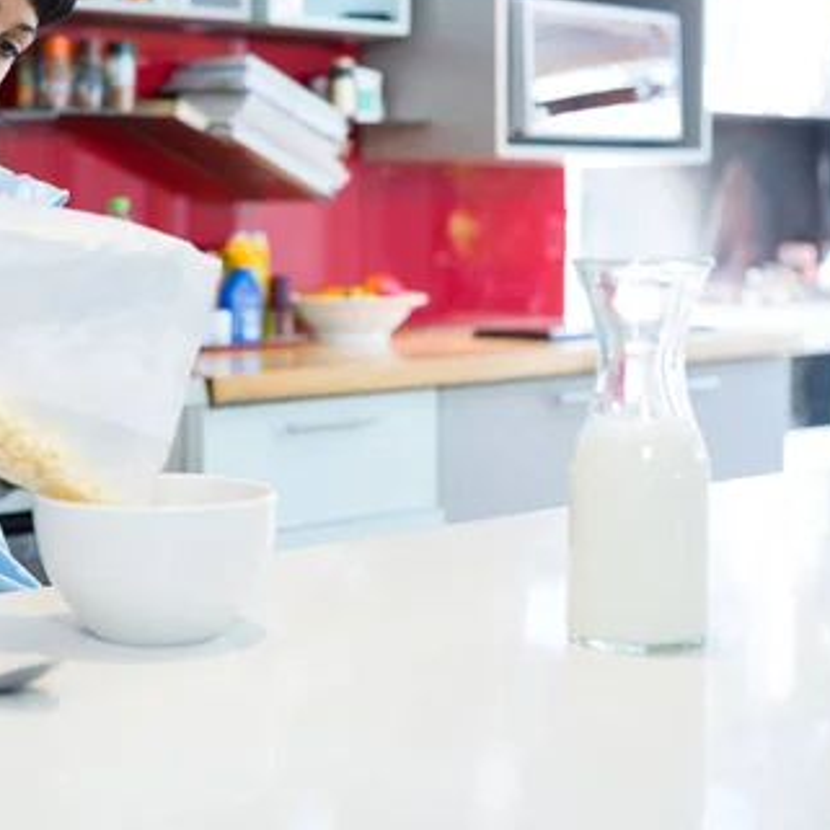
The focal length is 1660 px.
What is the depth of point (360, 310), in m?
3.348
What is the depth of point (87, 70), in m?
3.098
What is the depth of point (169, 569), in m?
0.958
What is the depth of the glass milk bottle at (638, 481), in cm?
97.5
